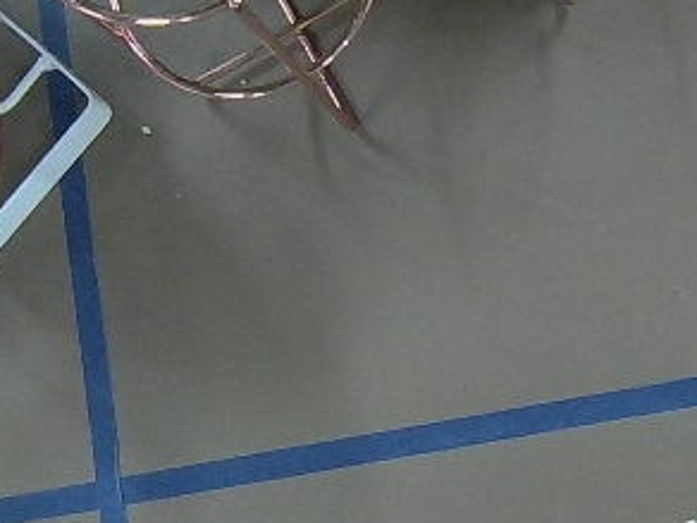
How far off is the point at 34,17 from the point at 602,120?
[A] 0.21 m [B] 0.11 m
A
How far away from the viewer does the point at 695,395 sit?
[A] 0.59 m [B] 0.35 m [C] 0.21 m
B
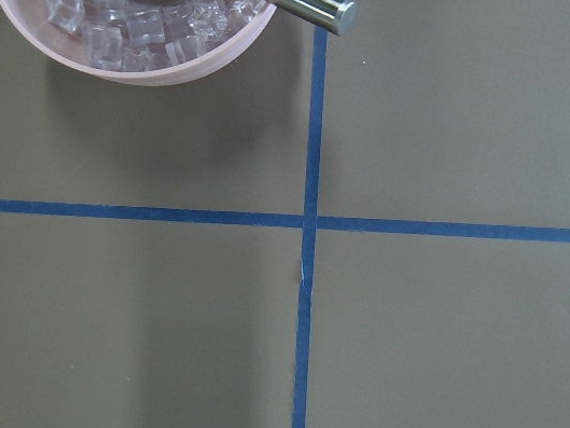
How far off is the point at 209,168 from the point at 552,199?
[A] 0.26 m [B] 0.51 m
A
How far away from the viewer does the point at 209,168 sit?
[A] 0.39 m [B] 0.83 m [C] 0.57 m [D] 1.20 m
A
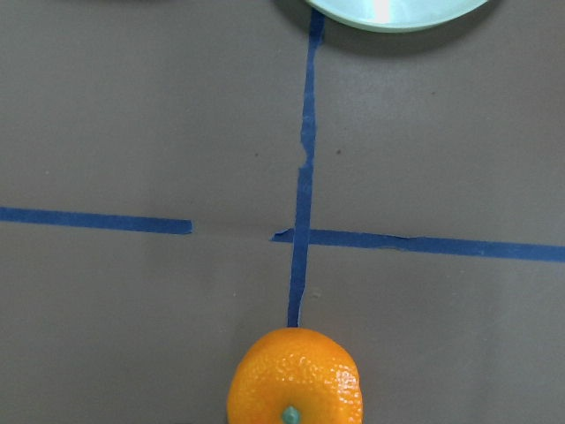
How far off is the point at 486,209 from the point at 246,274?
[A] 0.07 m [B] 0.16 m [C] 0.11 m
B
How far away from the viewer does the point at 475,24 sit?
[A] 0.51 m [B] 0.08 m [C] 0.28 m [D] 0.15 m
C
